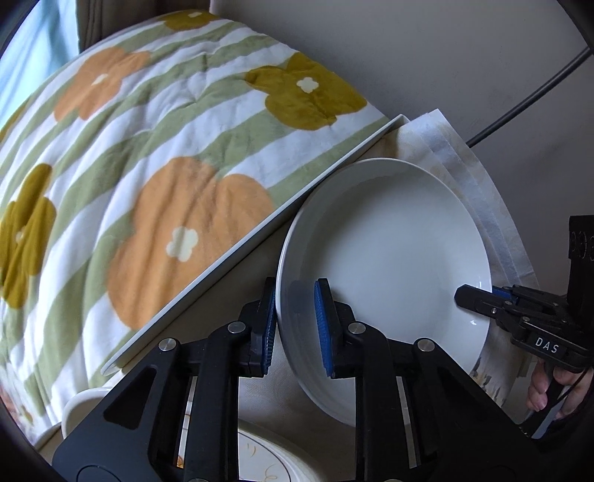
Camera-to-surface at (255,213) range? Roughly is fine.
about 13 in
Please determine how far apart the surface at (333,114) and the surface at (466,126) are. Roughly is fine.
about 15 in
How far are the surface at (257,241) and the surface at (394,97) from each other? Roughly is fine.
about 26 in
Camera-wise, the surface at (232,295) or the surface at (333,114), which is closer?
the surface at (232,295)
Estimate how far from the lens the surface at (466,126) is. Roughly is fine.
about 17 in
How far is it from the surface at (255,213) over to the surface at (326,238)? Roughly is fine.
about 8 in
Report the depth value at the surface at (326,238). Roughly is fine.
about 5 in
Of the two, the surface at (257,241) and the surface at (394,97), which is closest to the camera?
the surface at (257,241)
